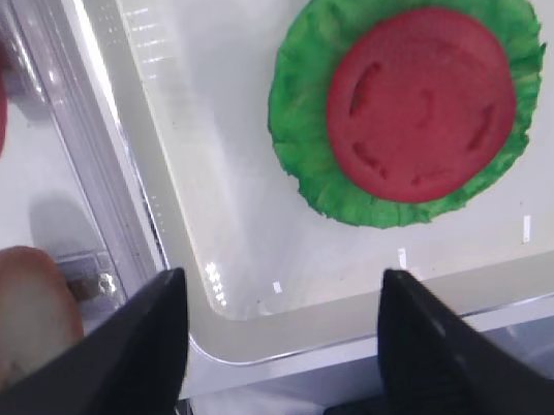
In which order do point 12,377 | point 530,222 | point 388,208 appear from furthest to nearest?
point 530,222
point 388,208
point 12,377

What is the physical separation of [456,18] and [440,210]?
8.9 cm

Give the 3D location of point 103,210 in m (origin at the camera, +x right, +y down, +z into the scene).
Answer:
(-0.085, 0.001, 0.251)

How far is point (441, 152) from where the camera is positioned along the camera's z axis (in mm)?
221

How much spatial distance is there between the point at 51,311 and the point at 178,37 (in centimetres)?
13.6

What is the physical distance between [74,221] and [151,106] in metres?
0.072

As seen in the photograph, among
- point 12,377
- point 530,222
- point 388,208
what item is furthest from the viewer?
point 530,222

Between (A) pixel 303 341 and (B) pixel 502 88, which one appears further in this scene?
(A) pixel 303 341

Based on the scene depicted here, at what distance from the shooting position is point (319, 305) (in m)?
0.285

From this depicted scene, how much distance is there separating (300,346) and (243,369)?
3.4 cm

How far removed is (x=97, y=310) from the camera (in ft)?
0.890

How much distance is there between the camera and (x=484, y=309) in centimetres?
26.9

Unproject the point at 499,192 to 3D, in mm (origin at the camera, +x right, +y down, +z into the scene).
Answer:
(115, -8, 261)

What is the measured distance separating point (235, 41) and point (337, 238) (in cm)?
11.4

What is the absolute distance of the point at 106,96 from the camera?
0.226 metres

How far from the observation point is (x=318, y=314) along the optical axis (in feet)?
0.923

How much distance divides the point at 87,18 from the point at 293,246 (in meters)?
0.145

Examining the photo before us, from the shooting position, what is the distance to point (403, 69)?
0.202 metres

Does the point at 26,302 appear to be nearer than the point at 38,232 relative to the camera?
Yes

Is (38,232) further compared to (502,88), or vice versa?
(38,232)

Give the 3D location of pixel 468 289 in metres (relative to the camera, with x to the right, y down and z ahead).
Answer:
(0.103, 0.044, 0.276)

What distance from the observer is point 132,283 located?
266 millimetres

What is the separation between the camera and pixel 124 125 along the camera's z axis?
23.2cm
